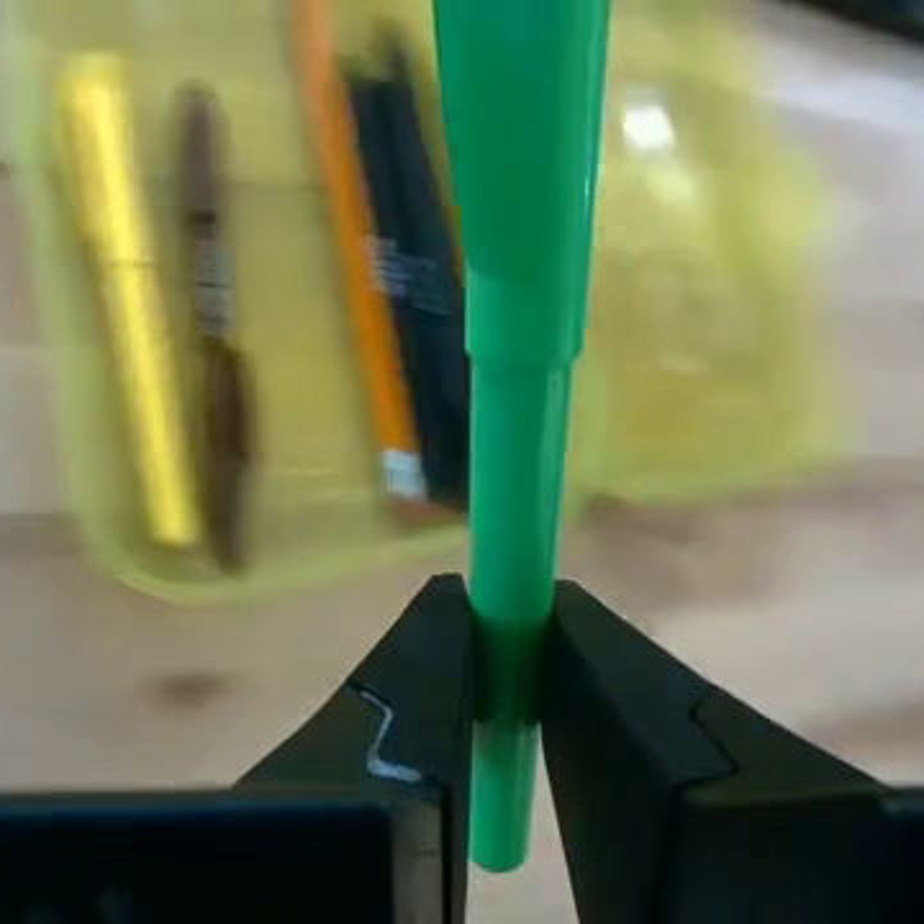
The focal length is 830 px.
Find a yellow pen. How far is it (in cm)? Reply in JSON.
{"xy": [98, 145], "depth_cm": 22.0}
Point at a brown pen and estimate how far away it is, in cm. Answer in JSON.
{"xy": [224, 437], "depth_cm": 23.1}
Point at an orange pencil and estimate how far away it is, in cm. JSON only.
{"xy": [332, 157], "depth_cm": 25.8}
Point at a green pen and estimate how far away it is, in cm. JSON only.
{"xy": [519, 47], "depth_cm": 6.2}
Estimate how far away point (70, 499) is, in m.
0.214
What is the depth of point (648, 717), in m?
0.069
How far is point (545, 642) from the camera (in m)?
0.095
